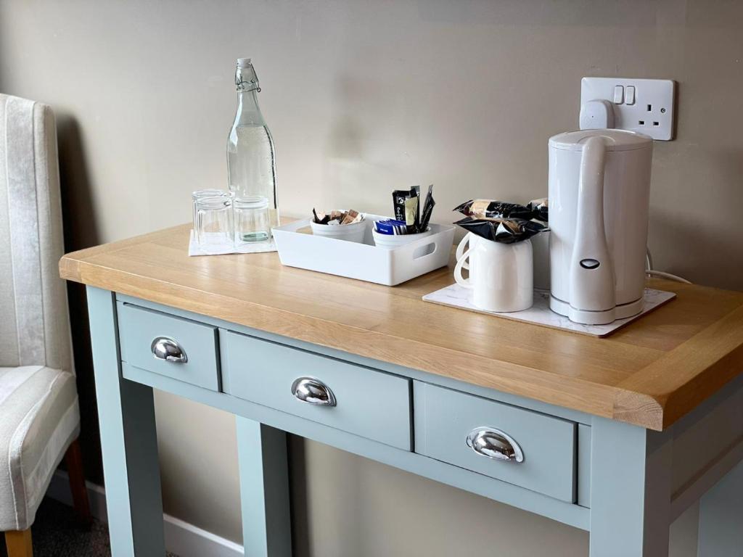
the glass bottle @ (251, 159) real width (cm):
7
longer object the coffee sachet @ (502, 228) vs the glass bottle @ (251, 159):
glass bottle
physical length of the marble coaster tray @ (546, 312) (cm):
32
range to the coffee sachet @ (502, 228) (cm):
172
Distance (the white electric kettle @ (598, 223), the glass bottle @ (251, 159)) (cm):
72
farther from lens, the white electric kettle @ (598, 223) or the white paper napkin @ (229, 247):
white paper napkin
